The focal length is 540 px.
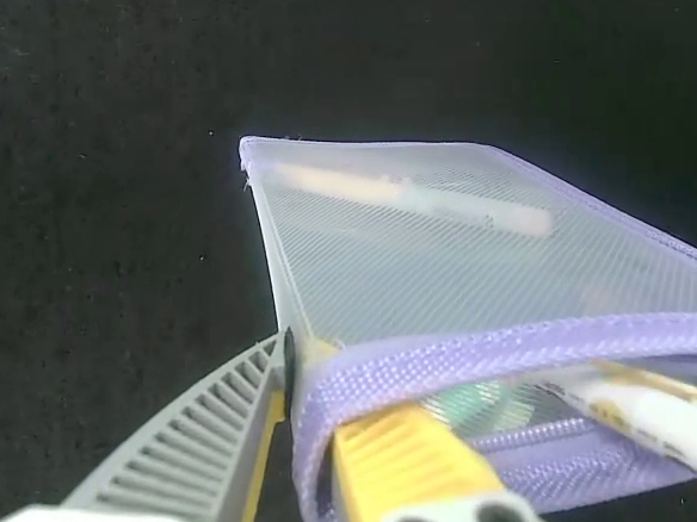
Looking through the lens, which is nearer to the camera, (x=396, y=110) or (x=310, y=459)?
(x=310, y=459)

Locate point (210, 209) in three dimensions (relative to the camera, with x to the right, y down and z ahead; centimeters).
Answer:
(-7.3, -2.8, 28.8)

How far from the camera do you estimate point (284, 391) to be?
0.12 m

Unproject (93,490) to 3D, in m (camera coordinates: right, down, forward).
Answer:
(-0.037, 0.034, 0.080)

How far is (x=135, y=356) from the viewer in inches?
11.25

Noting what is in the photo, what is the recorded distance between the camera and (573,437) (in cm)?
14.5

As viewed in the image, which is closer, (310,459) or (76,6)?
(310,459)

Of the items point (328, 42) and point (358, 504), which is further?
point (328, 42)

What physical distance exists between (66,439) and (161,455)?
0.24 meters

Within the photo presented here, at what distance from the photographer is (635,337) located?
4.46 inches

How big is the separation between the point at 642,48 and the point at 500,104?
0.09m

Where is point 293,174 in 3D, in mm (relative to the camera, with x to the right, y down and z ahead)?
(-26, -41, 255)

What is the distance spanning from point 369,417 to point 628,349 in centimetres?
5.6

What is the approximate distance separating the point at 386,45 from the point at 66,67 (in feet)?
0.55

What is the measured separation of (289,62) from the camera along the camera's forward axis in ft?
0.95

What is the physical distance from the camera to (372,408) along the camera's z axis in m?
0.10

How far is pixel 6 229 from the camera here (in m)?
0.28

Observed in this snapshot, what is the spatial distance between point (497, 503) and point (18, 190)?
0.29 meters

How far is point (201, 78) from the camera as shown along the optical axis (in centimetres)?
28.7

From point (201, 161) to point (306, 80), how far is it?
2.79 inches

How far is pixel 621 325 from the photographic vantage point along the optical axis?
11.3cm
